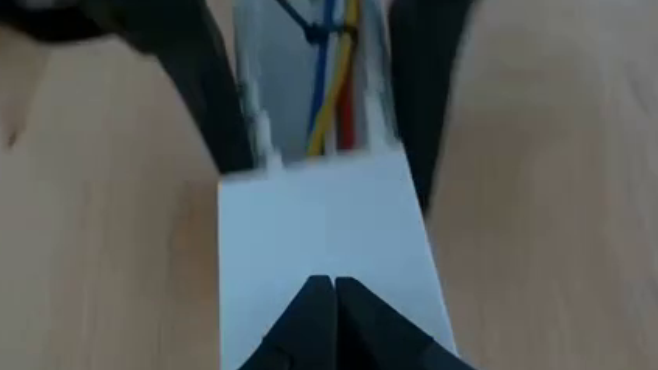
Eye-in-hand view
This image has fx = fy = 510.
How far are the surface at 299,237 and the surface at 73,288 from each other? Use cm. No need to be exact.

10 centimeters.

distance camera the surface at 98,338
Use cm. No need to be exact.

16 centimeters.

Tell me how far into the scene the surface at 299,237 sits, measured from the camera. Use cm. No need to be exact.

12 centimeters.

Judging from the image, how far is the surface at 472,289 from the surface at 268,185? Use cm. No need to be exact.

7 centimeters.

